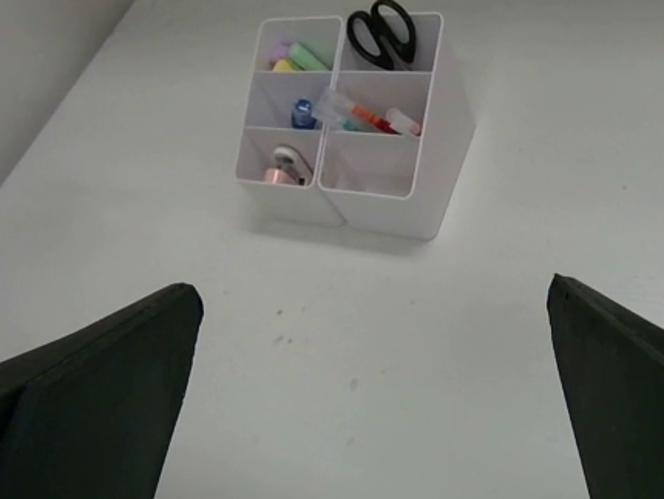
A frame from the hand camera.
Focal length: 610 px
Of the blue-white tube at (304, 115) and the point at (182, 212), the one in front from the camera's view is the blue-white tube at (304, 115).
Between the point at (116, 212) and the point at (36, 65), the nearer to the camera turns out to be the point at (116, 212).
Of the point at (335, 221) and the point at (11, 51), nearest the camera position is the point at (335, 221).
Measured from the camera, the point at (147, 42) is 0.932 m away.
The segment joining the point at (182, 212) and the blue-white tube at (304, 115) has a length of 0.235 m.
